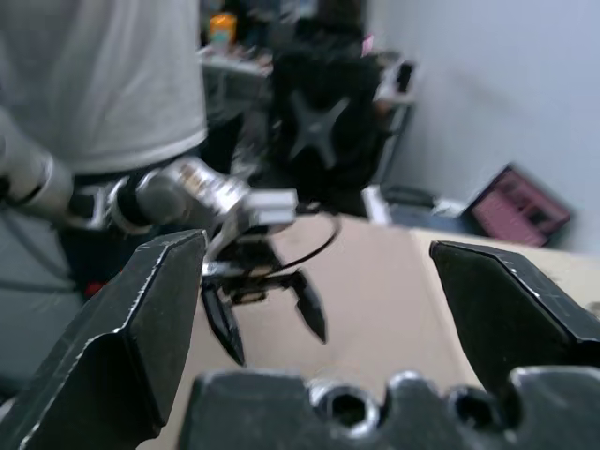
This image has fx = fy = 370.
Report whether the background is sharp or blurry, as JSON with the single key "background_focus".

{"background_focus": "blurry"}

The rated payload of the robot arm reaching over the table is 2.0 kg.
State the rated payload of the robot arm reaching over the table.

2.0 kg

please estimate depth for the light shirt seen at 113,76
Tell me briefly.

Roughly 534 mm.

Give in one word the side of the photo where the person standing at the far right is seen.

Left

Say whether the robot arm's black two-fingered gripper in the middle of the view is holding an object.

No, its fingers are open and empty.

